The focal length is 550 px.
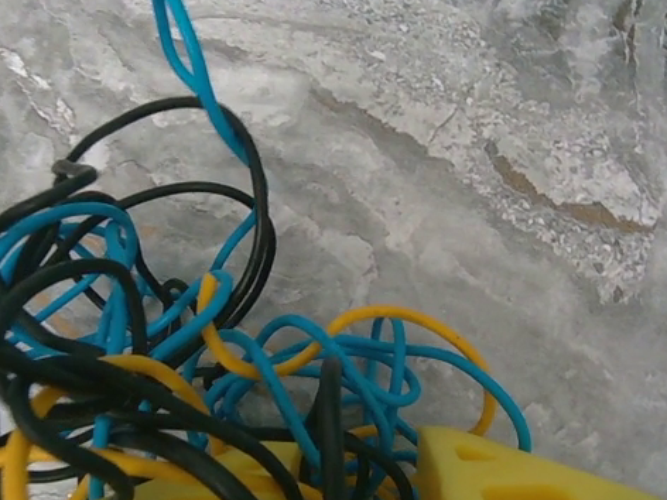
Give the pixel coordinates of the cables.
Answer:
(158, 360)

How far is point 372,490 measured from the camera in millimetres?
101

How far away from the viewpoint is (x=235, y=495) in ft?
0.200

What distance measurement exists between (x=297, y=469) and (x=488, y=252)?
61 mm

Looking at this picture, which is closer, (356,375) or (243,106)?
(356,375)

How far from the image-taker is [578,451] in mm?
107

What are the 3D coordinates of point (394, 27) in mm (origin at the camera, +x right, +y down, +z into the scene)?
(15, -52, 129)

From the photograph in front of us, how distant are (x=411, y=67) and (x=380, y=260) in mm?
46

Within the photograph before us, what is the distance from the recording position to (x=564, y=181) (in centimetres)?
11.9

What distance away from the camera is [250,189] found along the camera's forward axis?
0.122 meters

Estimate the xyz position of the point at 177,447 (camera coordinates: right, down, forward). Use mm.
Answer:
(-18, 22, 63)

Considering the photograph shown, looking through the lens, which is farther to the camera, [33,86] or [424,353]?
[33,86]

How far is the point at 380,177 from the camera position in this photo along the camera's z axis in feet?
0.397

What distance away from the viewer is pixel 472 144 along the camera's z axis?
0.399 ft

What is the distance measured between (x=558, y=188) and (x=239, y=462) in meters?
0.086

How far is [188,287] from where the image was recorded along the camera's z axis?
10.5cm

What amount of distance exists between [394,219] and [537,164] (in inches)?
1.35
